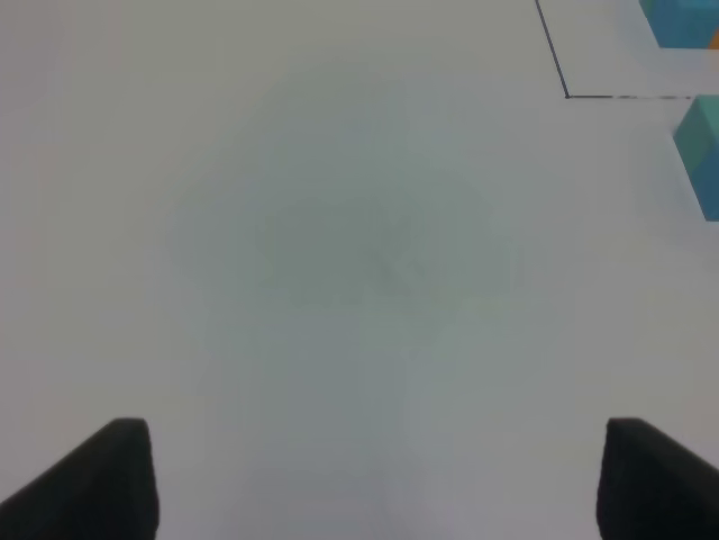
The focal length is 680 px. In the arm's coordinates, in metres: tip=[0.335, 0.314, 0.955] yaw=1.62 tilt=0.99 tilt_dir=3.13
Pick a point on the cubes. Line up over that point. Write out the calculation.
Cubes: at (702, 152)
Going straight down, the gripper lands: below the picture
Offset right in the picture ≈ 0.253 m
Offset up in the picture ≈ 0.287 m
Picture right, in the arm's axes = (cos(yaw), sin(yaw)) = (cos(1.62), sin(1.62)) = (-0.049, 0.999)
Picture up, in the arm's axes = (-sin(yaw), cos(yaw)) = (-0.999, -0.049)
Move = offset right × picture right + offset up × picture up = 0.253 × (-0.049, 0.999) + 0.287 × (-0.999, -0.049) = (-0.299, 0.239) m
Target = tip + move = (0.335, 0.314) + (-0.299, 0.239) = (0.036, 0.553) m
Distance to move = √((-0.299)² + 0.239²) = 0.383 m
Lined up before the move (within 0.02 m)? 0.383 ≥ 0.02, so no
